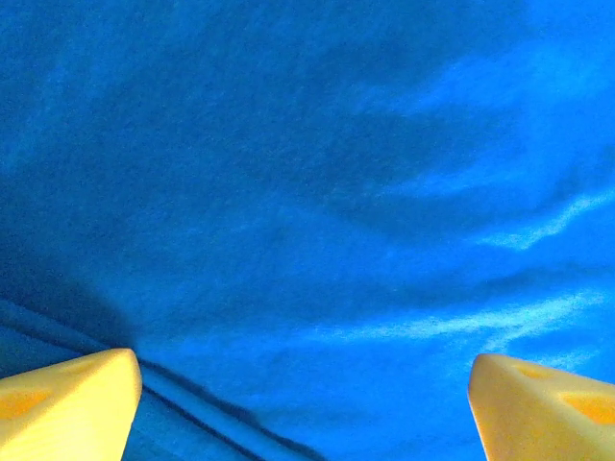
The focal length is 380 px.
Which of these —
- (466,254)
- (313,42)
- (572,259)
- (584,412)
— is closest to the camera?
(584,412)

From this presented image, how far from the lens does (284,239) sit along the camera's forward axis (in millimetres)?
105

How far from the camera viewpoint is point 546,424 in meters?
0.066

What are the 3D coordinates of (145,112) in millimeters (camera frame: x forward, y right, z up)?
(83, -34, 27)

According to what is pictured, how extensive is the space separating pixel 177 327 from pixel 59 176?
46mm

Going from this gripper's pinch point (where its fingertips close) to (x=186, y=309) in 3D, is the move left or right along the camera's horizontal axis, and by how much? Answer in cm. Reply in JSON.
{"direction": "left", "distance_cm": 3.1}

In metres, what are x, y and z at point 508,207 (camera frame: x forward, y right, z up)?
(0.133, 0.074, 0.009)

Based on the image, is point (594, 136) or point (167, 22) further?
point (594, 136)

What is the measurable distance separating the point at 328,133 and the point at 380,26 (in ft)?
0.101

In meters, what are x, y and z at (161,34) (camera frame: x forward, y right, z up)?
(0.080, -0.030, 0.043)

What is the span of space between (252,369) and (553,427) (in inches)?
2.97

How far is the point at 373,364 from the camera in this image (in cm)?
12.8

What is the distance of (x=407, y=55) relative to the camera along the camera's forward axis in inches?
4.06

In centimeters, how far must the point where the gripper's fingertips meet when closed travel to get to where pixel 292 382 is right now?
2.9

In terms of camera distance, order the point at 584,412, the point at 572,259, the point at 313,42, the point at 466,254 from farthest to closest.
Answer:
the point at 572,259 > the point at 466,254 > the point at 313,42 > the point at 584,412

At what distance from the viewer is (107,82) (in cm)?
7.8

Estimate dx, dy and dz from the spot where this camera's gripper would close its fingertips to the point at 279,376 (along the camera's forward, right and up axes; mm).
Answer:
(23, -8, -10)

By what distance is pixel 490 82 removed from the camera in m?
0.115

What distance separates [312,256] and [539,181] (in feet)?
0.296

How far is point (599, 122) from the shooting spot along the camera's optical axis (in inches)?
5.43

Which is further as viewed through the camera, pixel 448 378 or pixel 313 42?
pixel 448 378

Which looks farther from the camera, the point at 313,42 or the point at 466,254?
the point at 466,254

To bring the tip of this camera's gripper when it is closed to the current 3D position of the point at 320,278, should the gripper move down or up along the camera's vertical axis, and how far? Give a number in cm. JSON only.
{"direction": "up", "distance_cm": 2.1}

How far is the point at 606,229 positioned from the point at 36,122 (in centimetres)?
19.9

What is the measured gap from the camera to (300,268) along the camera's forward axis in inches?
4.33

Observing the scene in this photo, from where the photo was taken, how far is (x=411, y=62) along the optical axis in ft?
0.342

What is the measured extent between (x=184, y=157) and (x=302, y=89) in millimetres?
34
